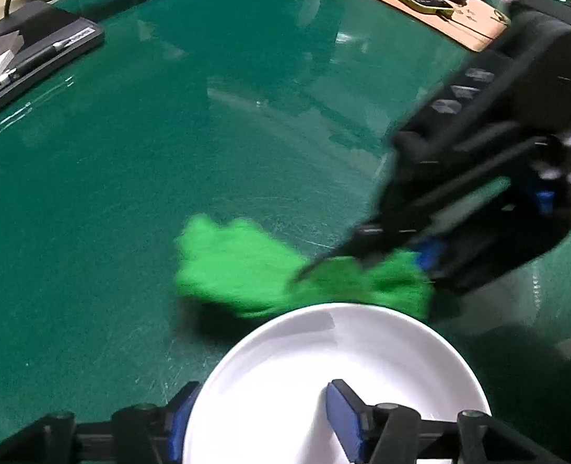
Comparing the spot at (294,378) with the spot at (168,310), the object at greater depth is the spot at (168,310).
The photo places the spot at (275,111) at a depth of 27 cm.
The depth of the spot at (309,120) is 27 cm.
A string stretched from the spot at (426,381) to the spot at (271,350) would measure 7 cm.
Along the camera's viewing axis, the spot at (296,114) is 27 cm out.
